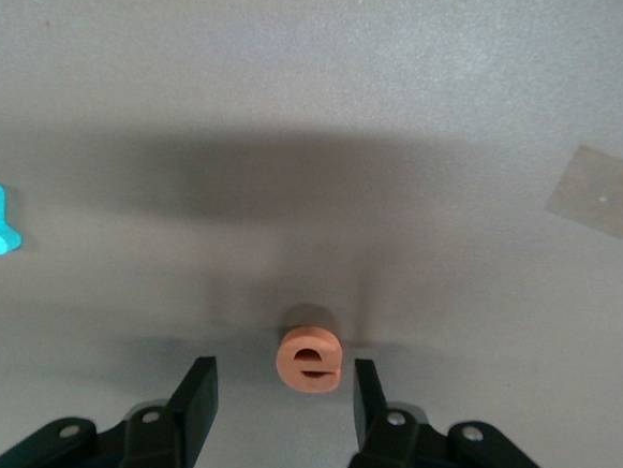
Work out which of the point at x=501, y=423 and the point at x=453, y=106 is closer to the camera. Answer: The point at x=453, y=106
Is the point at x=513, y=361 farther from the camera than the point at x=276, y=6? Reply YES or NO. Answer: YES
